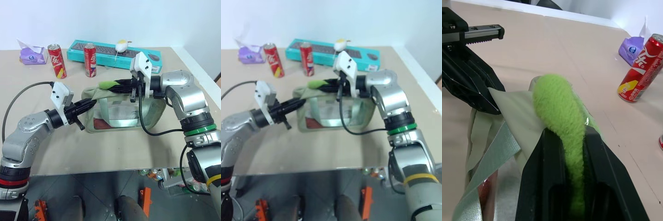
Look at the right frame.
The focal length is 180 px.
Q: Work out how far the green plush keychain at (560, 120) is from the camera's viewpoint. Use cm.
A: 7.3cm
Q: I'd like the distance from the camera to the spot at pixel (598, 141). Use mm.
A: 71mm
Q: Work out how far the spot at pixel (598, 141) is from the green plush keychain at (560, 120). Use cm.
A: 1.7cm
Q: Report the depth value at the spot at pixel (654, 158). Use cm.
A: 31.8cm
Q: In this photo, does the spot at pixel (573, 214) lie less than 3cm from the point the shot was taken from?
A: no
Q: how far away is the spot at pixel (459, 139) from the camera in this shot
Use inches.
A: 9.7in
